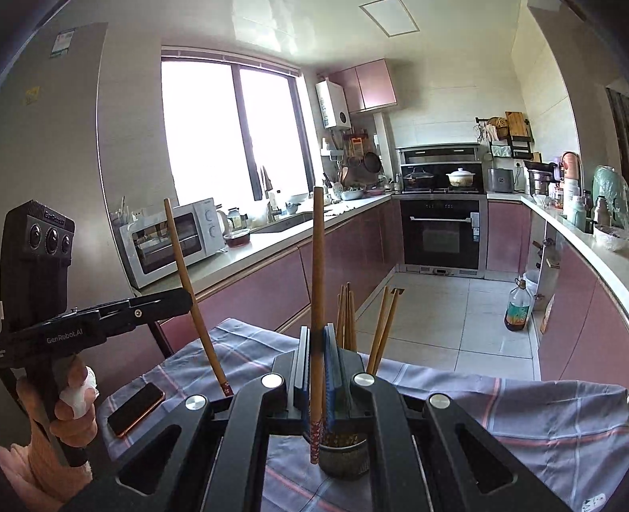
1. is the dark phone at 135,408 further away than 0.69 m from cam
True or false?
False
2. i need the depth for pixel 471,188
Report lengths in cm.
184.8 cm or so.
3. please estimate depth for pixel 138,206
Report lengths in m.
1.034 m.
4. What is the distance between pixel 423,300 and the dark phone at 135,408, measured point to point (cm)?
Straight line: 195.4 cm.
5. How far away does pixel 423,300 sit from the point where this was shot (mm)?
Close to 1826 mm.
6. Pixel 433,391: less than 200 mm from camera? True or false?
False
